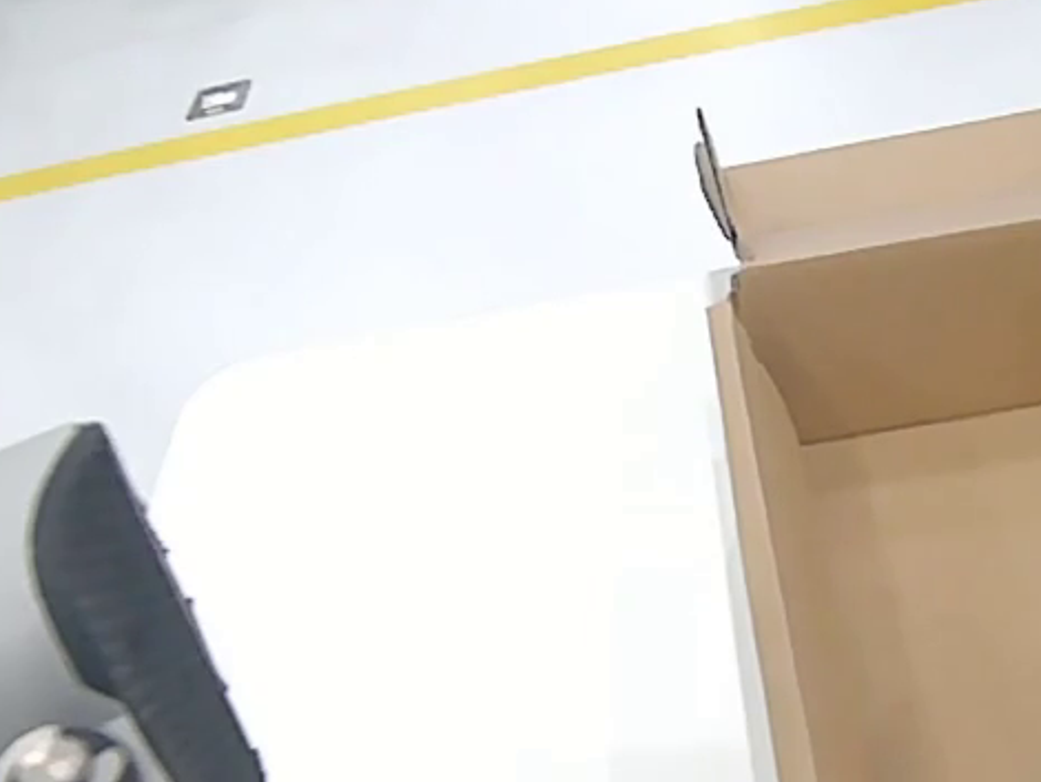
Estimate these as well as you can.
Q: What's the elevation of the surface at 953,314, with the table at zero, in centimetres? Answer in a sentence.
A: It's 5.5 cm up.
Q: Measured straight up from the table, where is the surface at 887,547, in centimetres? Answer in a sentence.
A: Its height is 1.6 cm.
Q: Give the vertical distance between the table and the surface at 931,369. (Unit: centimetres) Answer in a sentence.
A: Its height is 3.7 cm.
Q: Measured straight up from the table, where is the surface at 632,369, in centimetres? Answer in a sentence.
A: Its height is 0.0 cm.
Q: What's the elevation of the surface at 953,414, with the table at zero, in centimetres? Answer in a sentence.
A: It's 2.0 cm up.
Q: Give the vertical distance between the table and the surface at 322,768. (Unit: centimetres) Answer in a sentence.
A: It's 0.0 cm up.
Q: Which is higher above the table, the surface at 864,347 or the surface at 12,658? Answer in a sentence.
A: The surface at 12,658 is higher.
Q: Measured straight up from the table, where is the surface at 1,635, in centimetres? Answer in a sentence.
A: Its height is 21.6 cm.
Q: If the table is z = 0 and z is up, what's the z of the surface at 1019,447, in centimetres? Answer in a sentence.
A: It's 1.8 cm up.
